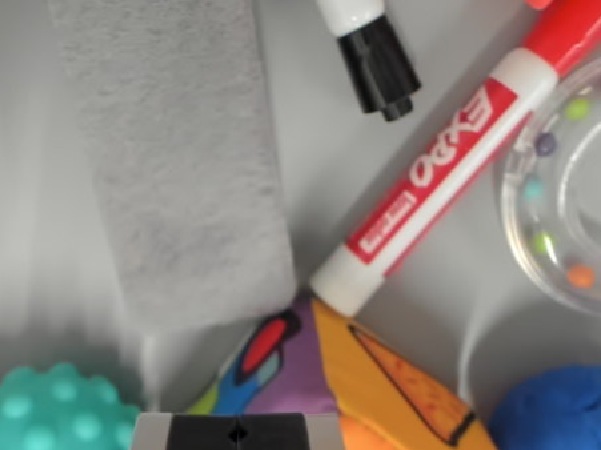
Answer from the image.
**is the spot at pixel (164,393) closer than 4 in to the camera**
No.

**whether the spot at pixel (156,48) is farther from the viewer than the spot at pixel (5,312)**
No.

**Estimate depth: the spot at pixel (552,326).**
Roughly 9.5 in.

**distance camera the spot at pixel (105,112)**
Roughly 7.2 in from the viewpoint.

**In this picture, how far from the camera is the spot at pixel (577,233)?**
8.9 in, roughly.

**How distant is the spot at pixel (105,112) from the spot at pixel (552,326)?**
Roughly 6.6 in in a straight line.

